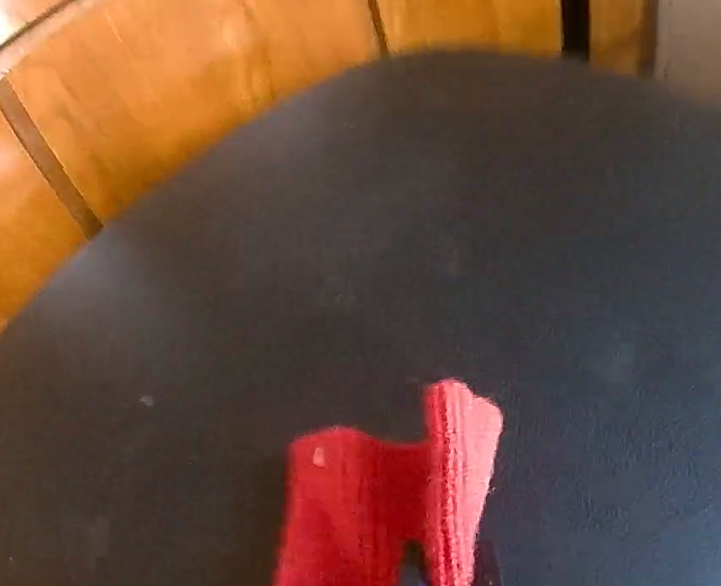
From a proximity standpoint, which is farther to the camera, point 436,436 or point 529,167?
point 529,167

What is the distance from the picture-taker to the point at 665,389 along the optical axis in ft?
0.473

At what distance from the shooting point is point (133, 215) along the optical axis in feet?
1.126

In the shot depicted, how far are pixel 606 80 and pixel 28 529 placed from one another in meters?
0.414

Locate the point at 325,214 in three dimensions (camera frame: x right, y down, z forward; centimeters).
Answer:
(-1.8, -4.0, 25.8)

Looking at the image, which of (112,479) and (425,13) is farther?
(425,13)

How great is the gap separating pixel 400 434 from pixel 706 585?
0.106m

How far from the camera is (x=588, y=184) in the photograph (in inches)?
8.81

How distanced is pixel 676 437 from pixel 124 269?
0.975 feet

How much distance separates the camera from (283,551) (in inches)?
5.50

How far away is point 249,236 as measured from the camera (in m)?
0.267

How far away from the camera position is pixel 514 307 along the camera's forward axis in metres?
0.184

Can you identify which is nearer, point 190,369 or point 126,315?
point 190,369

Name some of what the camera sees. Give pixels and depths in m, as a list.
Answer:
- red sleeve [410,487]: 0.135 m
- black table [544,302]: 0.182 m

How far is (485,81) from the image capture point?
0.327 m

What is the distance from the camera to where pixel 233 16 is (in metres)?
0.488

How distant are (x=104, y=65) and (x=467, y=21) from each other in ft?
1.602

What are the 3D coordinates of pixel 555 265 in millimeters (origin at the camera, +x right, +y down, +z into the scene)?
(75, -13, 194)
